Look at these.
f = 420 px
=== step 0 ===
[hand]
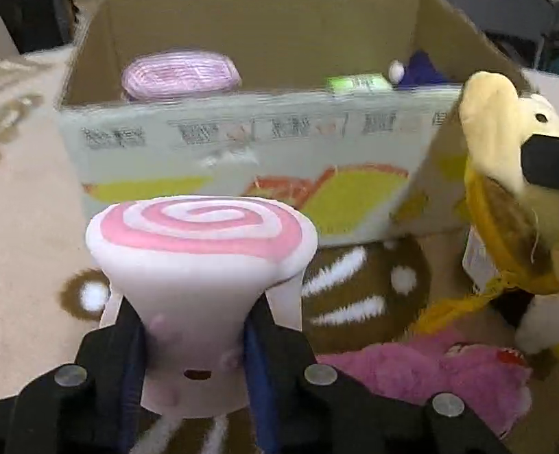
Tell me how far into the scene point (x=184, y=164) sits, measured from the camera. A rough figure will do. 7 inches
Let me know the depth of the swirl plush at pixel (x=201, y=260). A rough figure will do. 4 inches
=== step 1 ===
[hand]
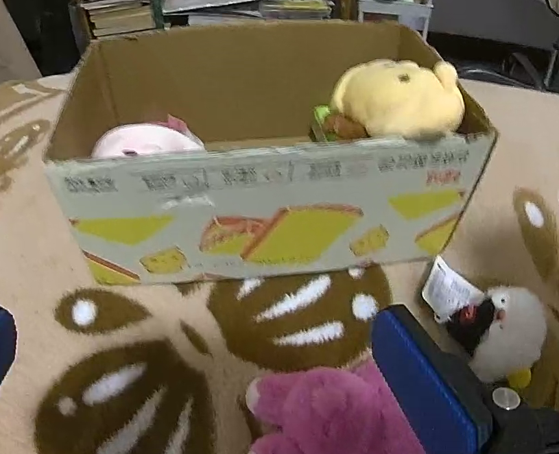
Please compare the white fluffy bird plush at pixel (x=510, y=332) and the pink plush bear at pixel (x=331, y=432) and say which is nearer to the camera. the pink plush bear
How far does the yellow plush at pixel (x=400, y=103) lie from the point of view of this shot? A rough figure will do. 8 inches
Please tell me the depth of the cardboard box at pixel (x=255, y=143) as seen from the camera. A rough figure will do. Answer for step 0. 7 inches
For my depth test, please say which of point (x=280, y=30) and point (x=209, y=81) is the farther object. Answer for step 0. point (x=280, y=30)
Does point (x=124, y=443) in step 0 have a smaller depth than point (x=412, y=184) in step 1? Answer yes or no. yes
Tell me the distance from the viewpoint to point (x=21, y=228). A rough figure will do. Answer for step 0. 10 inches
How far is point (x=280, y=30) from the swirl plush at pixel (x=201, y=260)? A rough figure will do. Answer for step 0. 9 inches
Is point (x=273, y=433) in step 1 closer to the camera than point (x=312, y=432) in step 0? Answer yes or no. no
